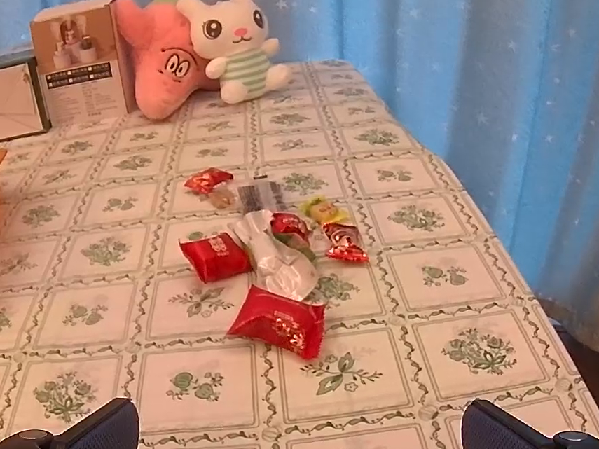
Question: If the photo is revealed on screen with an upward wipe, which of the white rabbit plush or the red packet at (279,321) shows up first?
(A) the red packet (B) the white rabbit plush
Answer: A

Question: A graduated filter darkens the photo progressively toward its bottom edge. Which of the white rabbit plush or the red packet at (279,321) gets darkened more?
(A) the white rabbit plush (B) the red packet
Answer: B

